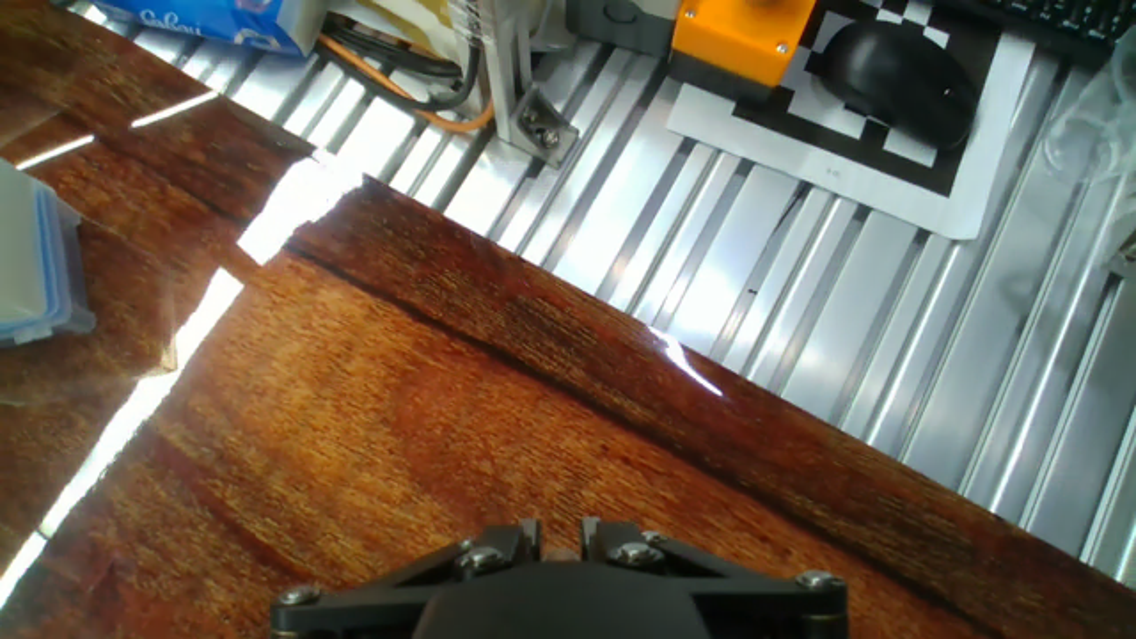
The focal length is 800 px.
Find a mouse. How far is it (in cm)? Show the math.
Position in the image: (890, 71)
Opposite edges: (830, 44), (975, 111)
Size in the image = sqrt((975 - 830)**2 + (111 - 44)**2) = 160 px
True size ~ 10.1 cm
Depth = focal length * true size / size in the image = 800 * 10.1 / 160 = 50.5 cm
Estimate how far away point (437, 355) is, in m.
0.485
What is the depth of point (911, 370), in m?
0.494
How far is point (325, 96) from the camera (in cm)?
52.9
